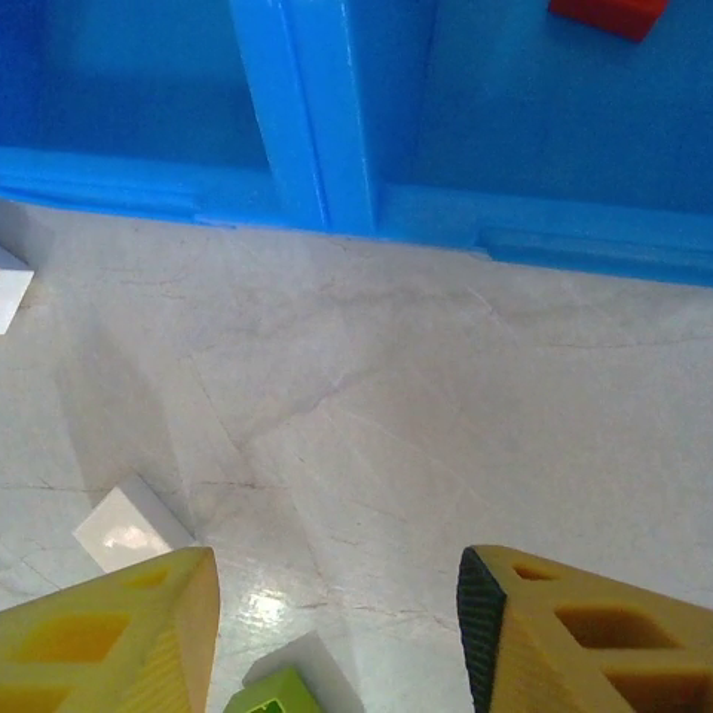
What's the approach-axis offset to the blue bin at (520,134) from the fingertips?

14.0 cm

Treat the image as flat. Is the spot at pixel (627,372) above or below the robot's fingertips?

above

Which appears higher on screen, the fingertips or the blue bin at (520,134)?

the blue bin at (520,134)

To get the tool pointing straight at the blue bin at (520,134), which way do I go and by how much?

right 6.1 cm; up 5.4 cm

